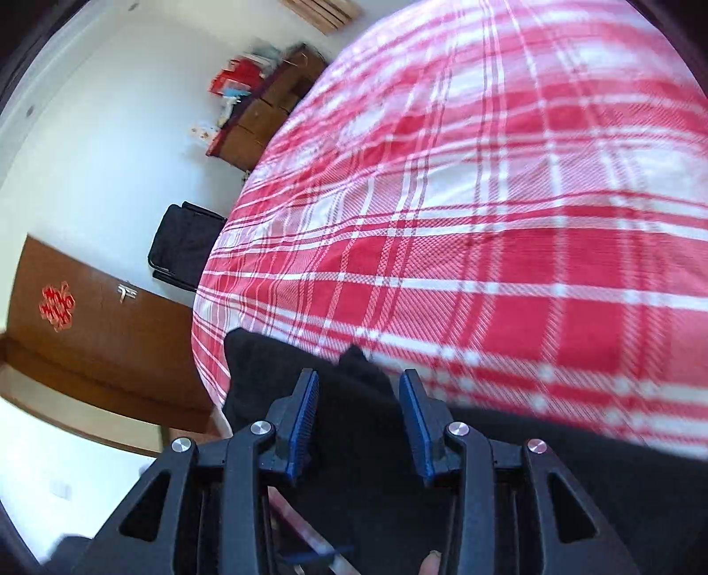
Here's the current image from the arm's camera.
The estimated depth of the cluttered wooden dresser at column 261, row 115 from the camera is 1.49 meters.
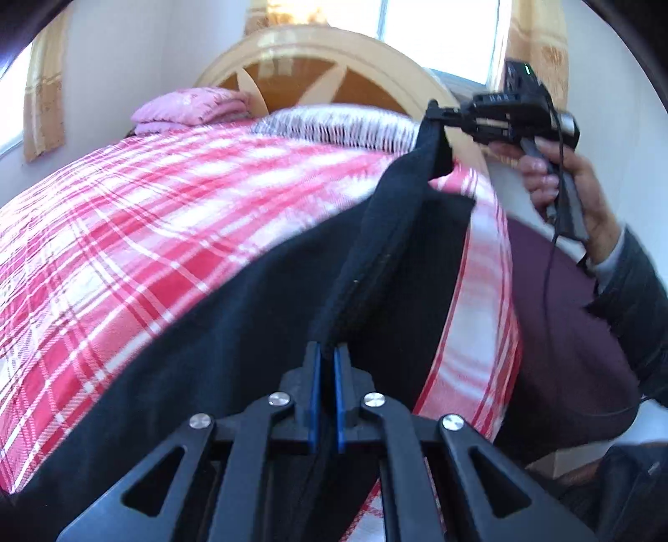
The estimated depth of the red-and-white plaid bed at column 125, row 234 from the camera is 0.25 meters.
